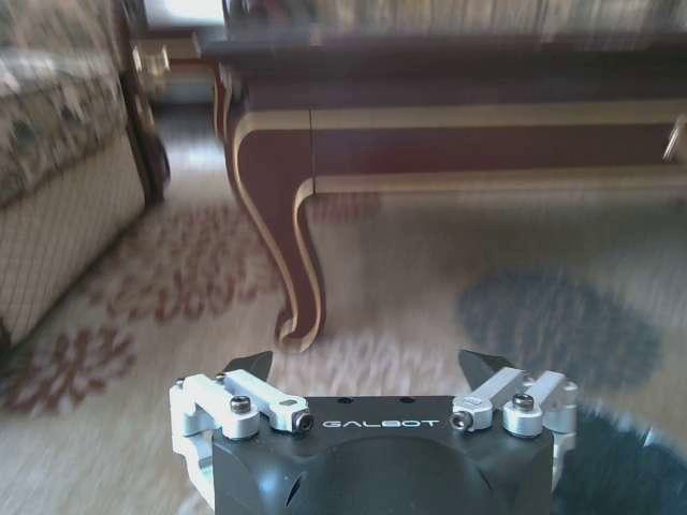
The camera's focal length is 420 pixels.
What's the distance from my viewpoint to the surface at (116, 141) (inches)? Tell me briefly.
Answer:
The depth of the surface at (116, 141) is 41.7 in.
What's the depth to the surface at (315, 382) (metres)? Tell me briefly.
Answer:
From the lens, the surface at (315, 382) is about 0.687 m away.
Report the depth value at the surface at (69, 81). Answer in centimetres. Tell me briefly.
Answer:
Relative to the camera, the surface at (69, 81) sits at a depth of 80.1 cm.
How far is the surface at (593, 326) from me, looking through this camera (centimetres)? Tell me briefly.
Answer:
Along the camera's viewing axis, the surface at (593, 326) is 79.4 cm out.
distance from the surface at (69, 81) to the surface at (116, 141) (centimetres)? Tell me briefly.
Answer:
From the surface at (69, 81) to the surface at (116, 141) it is 26.6 cm.
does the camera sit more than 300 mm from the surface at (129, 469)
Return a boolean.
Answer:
true
